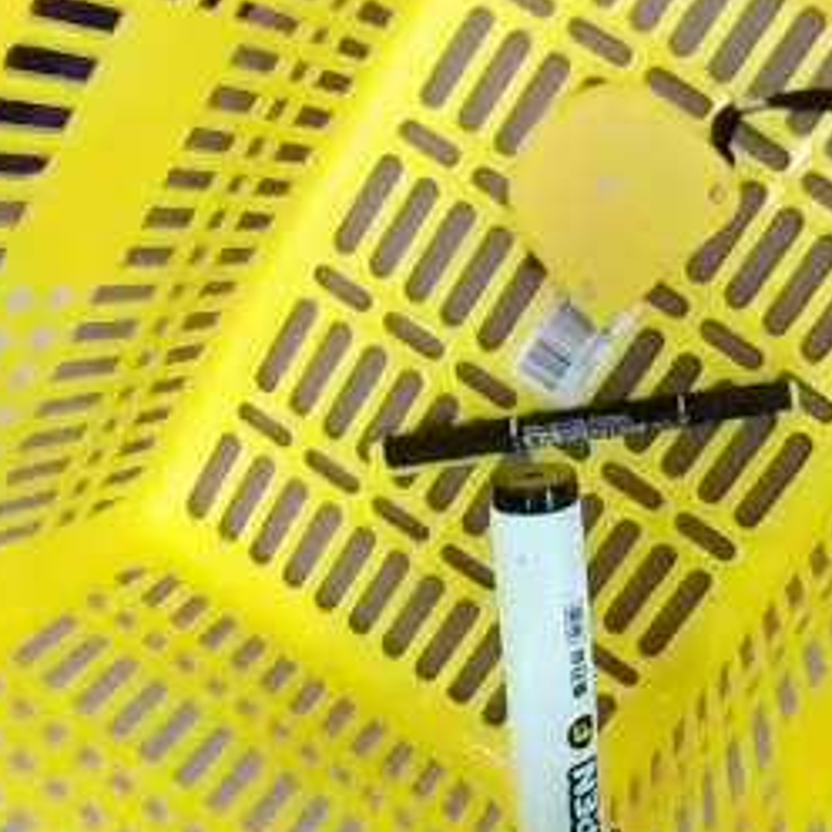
Prompt: Does moving the yellow tape measure to the image centre require increasing its x-coordinate?
(a) no
(b) yes
Response: (a)

Prompt: If this photo were rotated 180 degrees, would the yellow tape measure end up left of centre?
(a) yes
(b) no
Response: (a)

